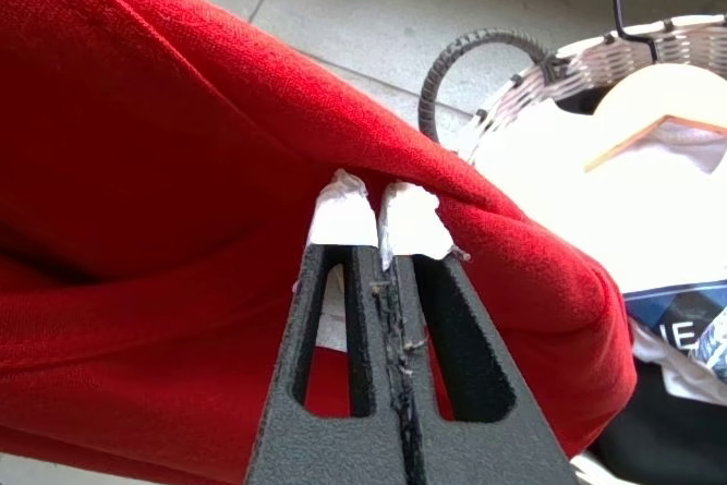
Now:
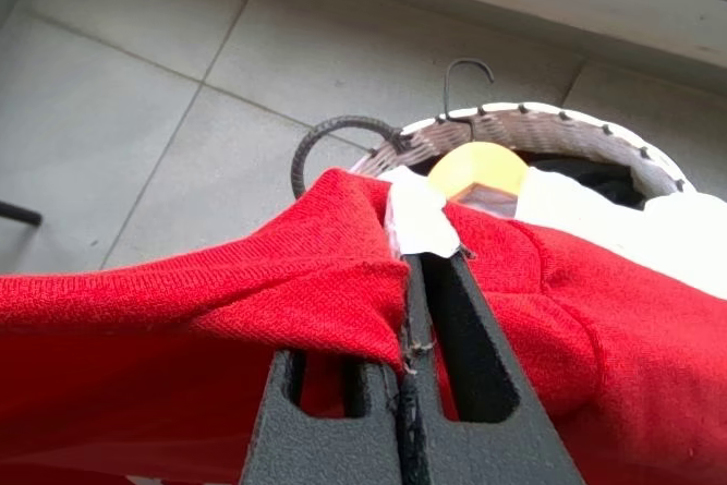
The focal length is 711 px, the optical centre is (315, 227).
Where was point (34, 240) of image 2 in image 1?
hidden
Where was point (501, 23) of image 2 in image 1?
out of view
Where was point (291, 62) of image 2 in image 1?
[351, 8]
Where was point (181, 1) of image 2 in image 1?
out of view
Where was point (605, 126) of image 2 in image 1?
out of view
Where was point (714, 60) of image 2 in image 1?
out of view
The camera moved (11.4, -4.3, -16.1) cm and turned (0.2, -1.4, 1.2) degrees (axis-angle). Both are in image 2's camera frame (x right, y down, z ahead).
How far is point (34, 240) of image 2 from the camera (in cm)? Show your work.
Match in image 1: hidden, so can't triangulate
Estimated depth ≈ 137.2 cm
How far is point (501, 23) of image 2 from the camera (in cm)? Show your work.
Match in image 1: out of view, so can't triangulate
Estimated depth ≈ 104.9 cm
